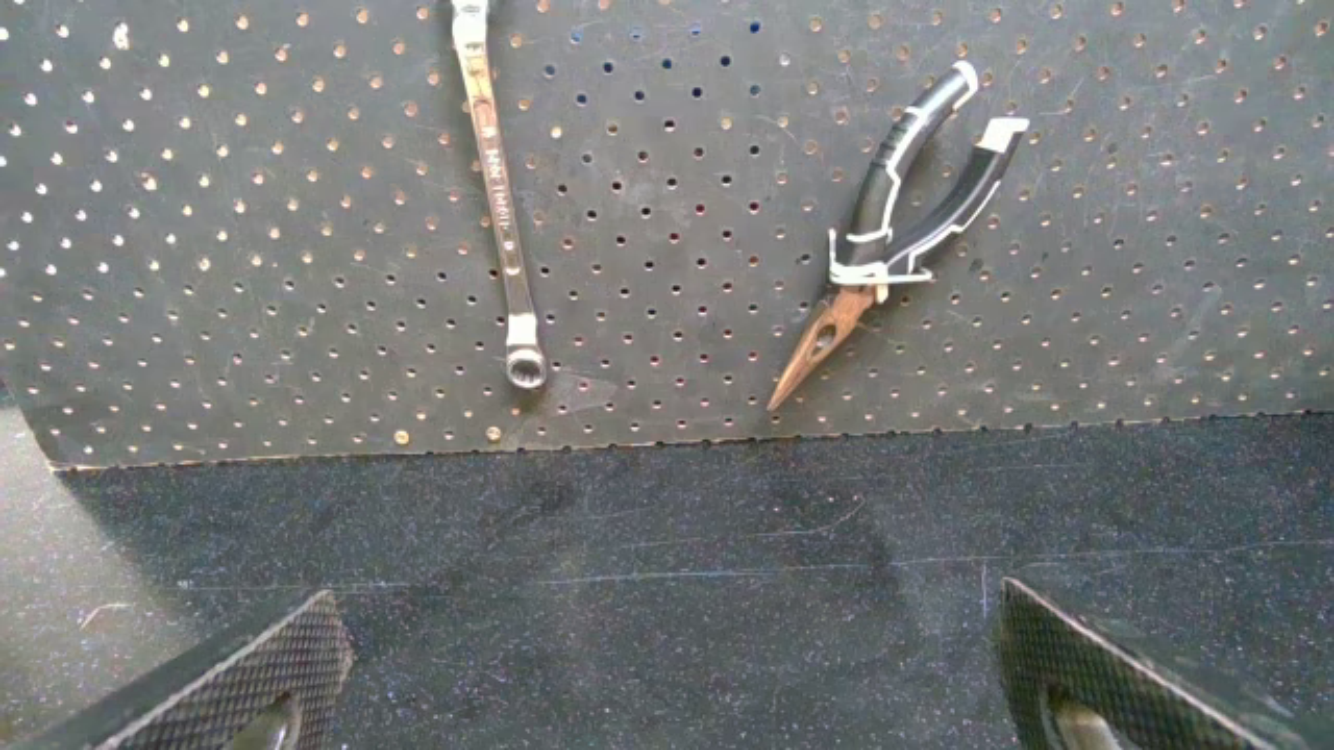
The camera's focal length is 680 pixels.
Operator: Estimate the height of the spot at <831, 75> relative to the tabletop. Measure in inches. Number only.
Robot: 7.4
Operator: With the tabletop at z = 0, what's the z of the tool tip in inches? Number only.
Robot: 5.8
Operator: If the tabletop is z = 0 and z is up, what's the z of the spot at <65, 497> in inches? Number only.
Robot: 0.0
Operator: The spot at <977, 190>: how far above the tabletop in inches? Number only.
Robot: 5.6
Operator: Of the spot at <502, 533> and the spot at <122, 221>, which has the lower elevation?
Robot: spot at <502, 533>
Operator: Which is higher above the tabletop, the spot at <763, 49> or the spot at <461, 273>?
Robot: spot at <763, 49>
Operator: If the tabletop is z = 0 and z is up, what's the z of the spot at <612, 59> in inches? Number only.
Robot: 7.8
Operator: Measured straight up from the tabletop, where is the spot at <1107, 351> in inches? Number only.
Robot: 1.8
